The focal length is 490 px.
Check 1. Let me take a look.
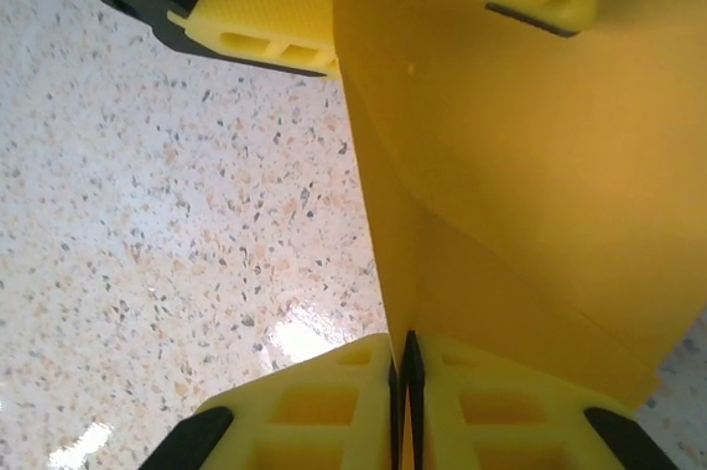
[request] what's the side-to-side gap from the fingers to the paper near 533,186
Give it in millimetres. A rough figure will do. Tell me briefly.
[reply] Best guess: 29 millimeters to the right.
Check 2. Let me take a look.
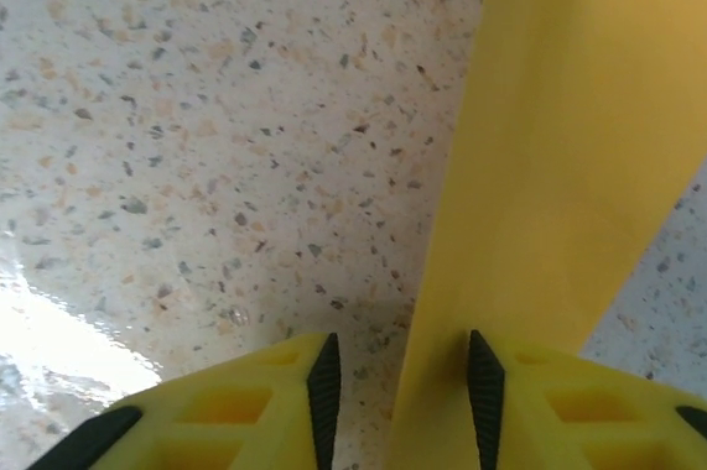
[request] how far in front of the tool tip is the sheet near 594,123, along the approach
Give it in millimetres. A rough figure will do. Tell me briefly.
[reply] Around 42 millimeters forward.
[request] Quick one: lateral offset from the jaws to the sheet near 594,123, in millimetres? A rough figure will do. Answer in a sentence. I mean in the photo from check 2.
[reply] It comes to 46 millimeters to the right.
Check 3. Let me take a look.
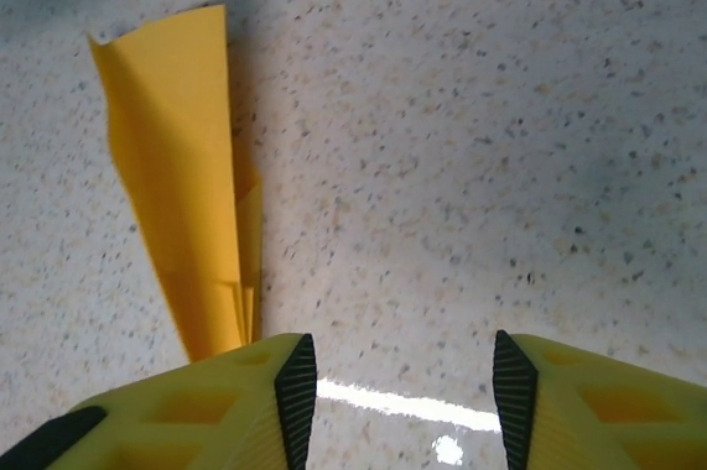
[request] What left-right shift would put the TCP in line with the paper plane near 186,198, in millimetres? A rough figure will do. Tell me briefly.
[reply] Probably 81 millimeters to the left.
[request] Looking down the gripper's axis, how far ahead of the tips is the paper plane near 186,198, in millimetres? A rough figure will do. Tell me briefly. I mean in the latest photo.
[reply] 90 millimeters forward.
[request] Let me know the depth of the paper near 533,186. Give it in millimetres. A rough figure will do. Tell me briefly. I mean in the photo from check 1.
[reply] Close to 111 millimeters.
